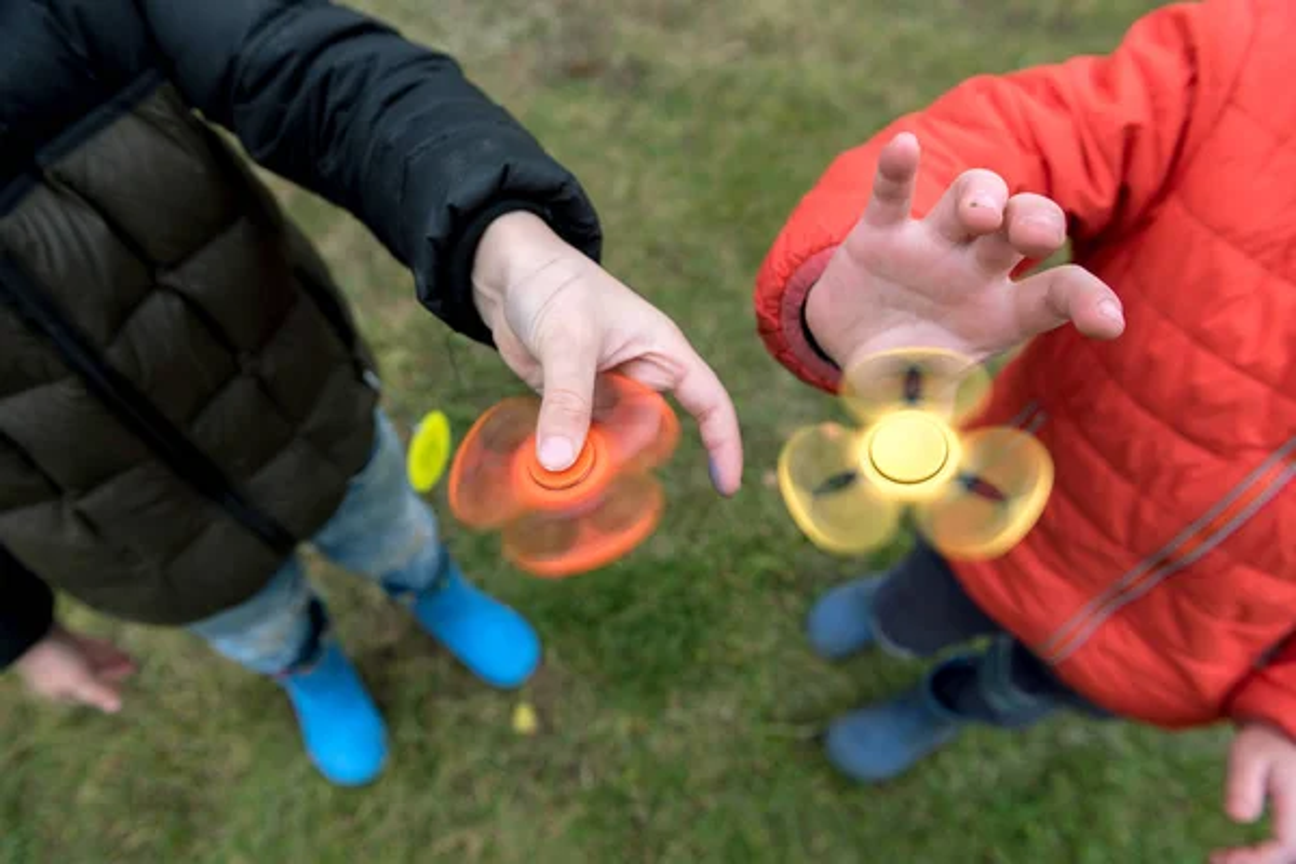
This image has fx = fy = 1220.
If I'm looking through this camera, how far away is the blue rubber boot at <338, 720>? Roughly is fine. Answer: around 1.5 m
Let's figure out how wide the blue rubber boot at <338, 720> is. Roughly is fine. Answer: around 0.1 m
